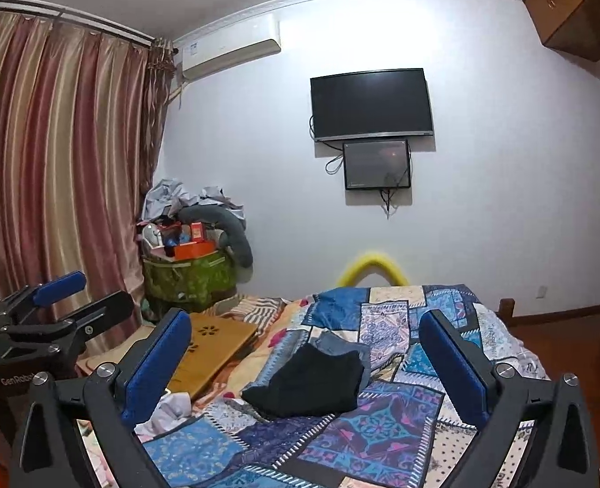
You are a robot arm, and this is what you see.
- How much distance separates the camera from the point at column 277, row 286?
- I'd estimate 1.957 m.
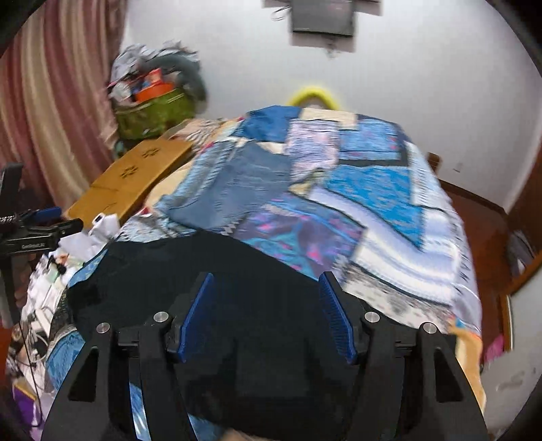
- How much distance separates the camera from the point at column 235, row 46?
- I'd estimate 1.082 m.
